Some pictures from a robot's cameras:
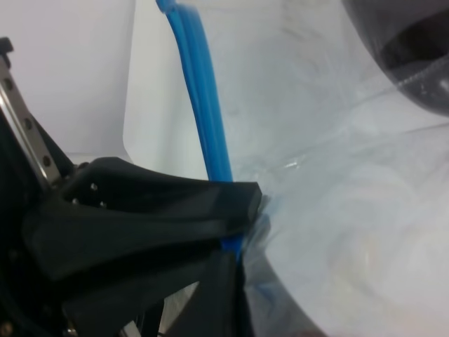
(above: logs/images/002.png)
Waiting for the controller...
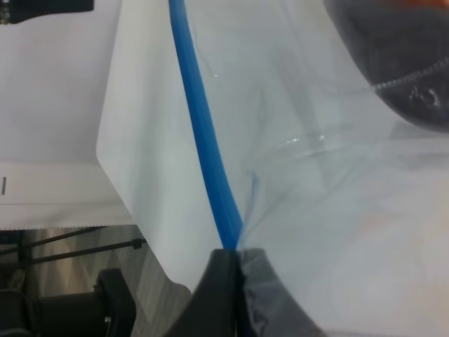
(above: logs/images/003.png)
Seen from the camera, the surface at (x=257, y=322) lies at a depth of 8 cm.
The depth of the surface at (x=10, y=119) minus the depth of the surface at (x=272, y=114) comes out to 49 cm.
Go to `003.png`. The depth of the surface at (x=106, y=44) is 84 cm.
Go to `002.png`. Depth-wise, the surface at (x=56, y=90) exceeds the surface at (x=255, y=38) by 44 cm.
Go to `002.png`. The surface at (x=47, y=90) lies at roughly 86 cm from the camera.
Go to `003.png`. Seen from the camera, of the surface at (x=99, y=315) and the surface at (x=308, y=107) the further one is the surface at (x=99, y=315).
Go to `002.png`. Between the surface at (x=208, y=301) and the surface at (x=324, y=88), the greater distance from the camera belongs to the surface at (x=324, y=88).
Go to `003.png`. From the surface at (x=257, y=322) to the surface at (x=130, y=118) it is 65 cm.
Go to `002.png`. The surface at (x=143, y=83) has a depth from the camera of 72 cm.
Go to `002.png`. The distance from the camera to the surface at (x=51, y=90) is 87 cm.
